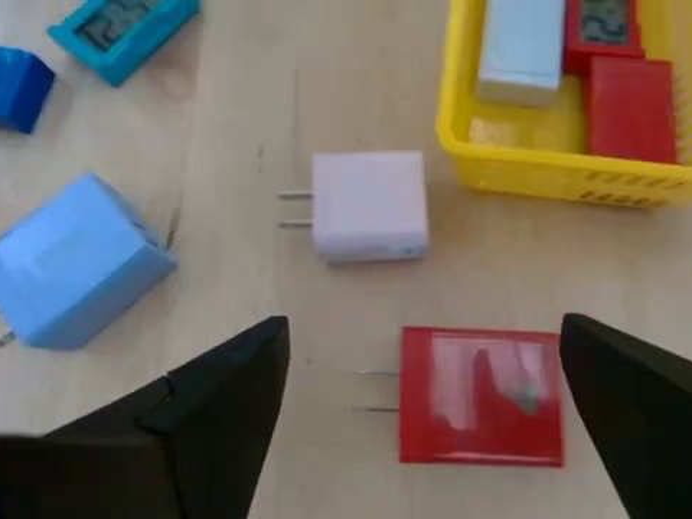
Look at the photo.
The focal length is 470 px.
Measuring x from the photo's centre, increasing to the left, is the yellow tray at (619, 183)'s horizontal error negative or positive? negative
Suppose the image is mirrored so that its top and bottom trade places. Is the yellow tray at (619, 183) then on the right or left side? right
